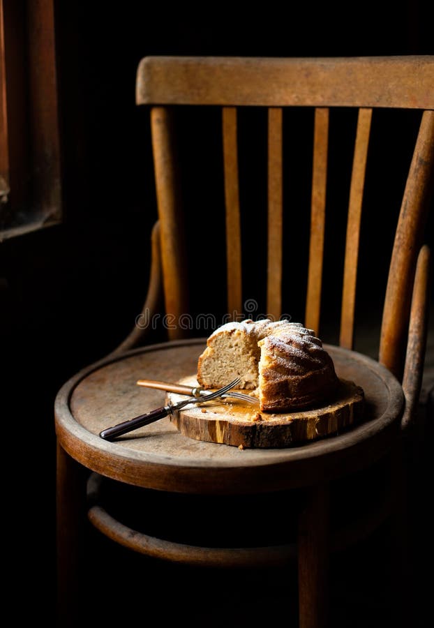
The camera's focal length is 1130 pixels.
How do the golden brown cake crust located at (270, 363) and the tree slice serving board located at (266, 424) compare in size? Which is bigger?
The tree slice serving board

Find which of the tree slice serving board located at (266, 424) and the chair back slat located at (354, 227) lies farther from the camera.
The chair back slat

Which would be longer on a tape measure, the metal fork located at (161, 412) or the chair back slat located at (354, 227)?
The chair back slat

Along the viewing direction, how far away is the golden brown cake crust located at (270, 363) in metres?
1.3m

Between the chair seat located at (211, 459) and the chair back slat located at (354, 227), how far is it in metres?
0.5m

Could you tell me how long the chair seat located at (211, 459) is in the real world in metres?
0.4m

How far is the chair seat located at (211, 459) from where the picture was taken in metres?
1.2m

